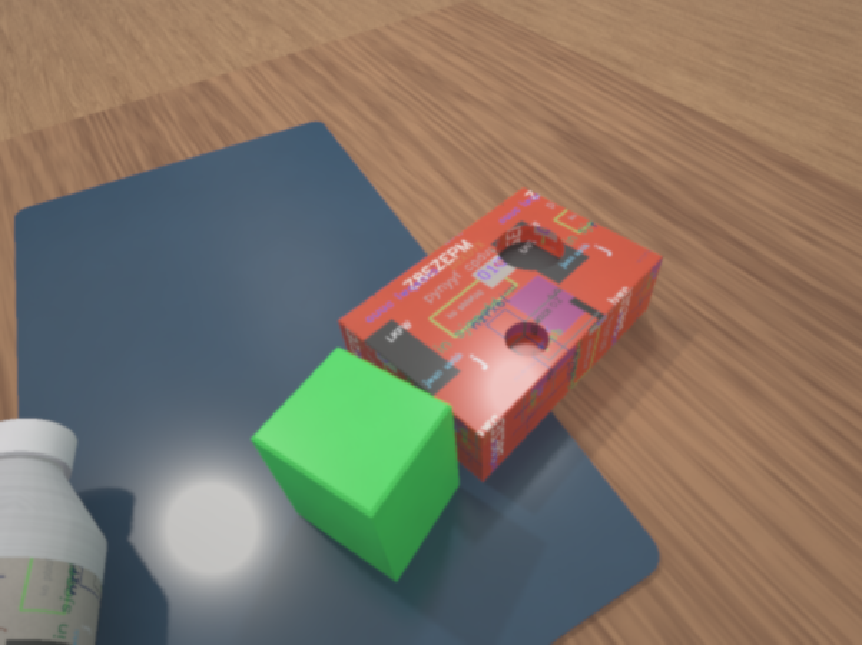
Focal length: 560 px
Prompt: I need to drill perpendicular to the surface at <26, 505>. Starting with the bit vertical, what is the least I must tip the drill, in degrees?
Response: 50 degrees

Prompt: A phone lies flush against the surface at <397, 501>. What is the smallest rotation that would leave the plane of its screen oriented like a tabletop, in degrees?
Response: 90 degrees

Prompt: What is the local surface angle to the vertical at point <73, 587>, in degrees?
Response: 12 degrees

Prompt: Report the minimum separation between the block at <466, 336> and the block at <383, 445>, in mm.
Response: 7 mm

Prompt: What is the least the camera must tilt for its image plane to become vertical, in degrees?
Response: 49 degrees

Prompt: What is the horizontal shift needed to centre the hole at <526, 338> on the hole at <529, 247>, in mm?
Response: 54 mm

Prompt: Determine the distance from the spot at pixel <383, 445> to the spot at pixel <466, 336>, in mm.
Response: 68 mm

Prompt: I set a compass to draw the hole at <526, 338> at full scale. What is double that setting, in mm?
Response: 18 mm

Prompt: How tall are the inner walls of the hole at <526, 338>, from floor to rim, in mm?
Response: 8 mm

